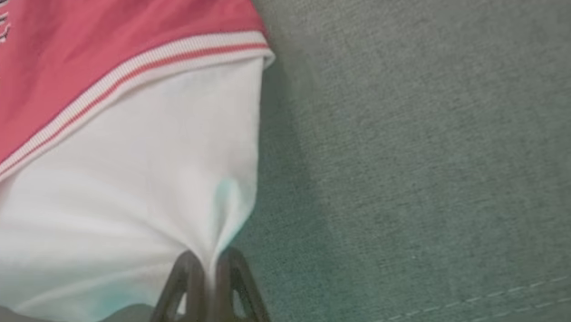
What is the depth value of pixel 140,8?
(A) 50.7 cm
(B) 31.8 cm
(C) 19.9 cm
C
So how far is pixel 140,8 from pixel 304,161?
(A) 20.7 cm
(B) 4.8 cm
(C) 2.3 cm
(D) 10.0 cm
D
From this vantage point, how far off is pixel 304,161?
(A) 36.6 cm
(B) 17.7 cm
B
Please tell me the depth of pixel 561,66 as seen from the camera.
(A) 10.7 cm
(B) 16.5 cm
B
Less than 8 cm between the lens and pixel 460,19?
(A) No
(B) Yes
A
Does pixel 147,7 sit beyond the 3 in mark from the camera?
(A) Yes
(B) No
A
